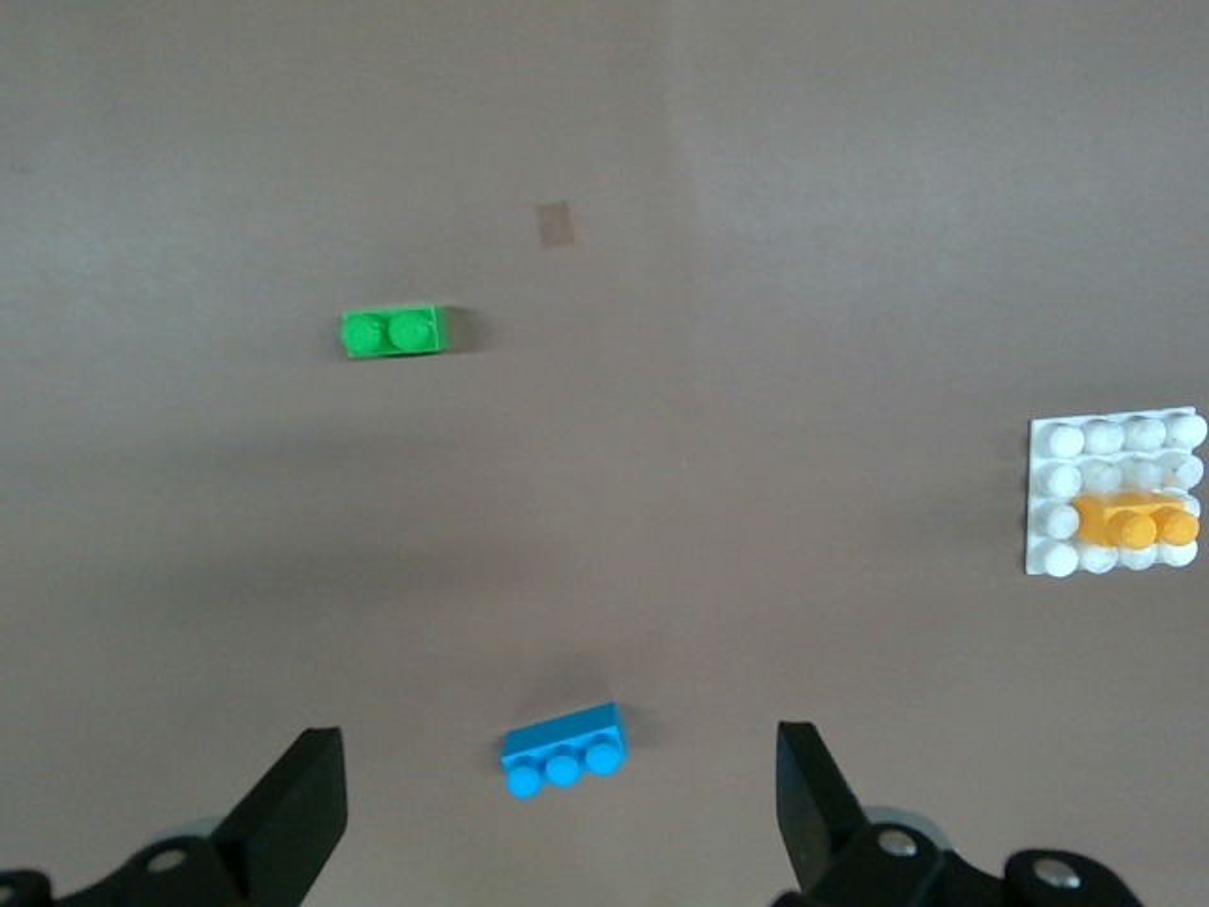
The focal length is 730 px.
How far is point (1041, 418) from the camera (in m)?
0.560
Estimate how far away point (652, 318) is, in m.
0.538
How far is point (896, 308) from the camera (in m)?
0.541
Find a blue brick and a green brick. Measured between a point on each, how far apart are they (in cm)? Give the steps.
Blue brick: at (552, 751), depth ~ 57.4 cm
Green brick: at (380, 331), depth ~ 49.9 cm
Gap across the image ~ 33.5 cm
Depth gap = 57.4 - 49.9 = 7.5 cm
Distance = sqrt(gap across the image**2 + depth gap**2) = sqrt(33.5**2 + 7.5**2) = 34.3 cm
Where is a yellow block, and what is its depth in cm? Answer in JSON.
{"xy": [1136, 520], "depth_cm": 53.0}
